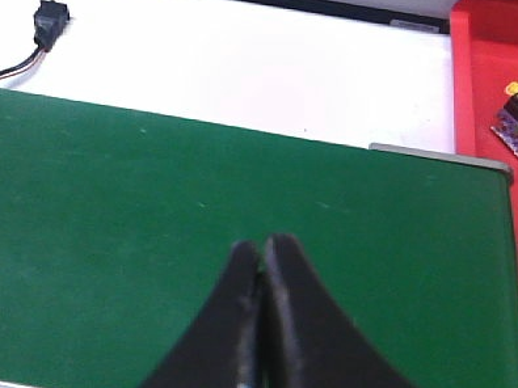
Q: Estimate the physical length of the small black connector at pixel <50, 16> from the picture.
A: 35 millimetres
